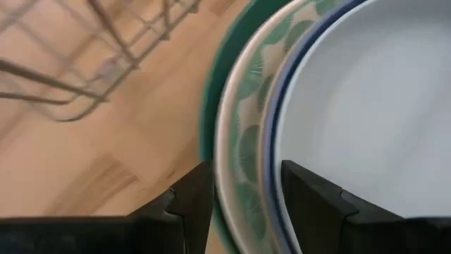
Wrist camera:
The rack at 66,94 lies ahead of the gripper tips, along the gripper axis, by 5.7 centimetres.
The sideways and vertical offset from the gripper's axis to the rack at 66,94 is 12.1 centimetres left and 2.5 centimetres up.
